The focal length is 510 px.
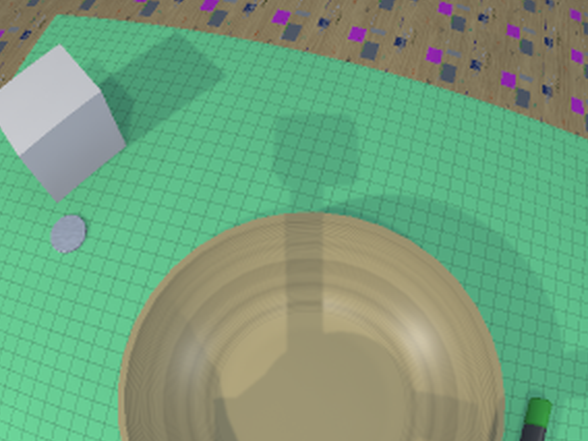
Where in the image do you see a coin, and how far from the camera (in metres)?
[69, 234], 0.258 metres

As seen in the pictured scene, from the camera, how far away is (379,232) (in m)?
0.222

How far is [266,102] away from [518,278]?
17.3 centimetres

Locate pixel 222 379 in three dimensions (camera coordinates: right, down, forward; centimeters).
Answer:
(-3.4, 7.2, 22.6)

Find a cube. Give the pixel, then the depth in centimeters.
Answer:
(56, 123), 23.0 centimeters

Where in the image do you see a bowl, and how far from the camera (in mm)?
(305, 394), 223 mm

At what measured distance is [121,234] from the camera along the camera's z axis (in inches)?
10.25

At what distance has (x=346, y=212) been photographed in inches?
10.46

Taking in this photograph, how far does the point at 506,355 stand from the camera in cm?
23.4

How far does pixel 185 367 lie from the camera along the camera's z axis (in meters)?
0.219

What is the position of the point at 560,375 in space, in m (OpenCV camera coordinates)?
(0.136, 0.078, 0.229)

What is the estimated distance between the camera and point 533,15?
1.504m

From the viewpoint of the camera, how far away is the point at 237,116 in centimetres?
29.1

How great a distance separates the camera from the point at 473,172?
0.911 feet
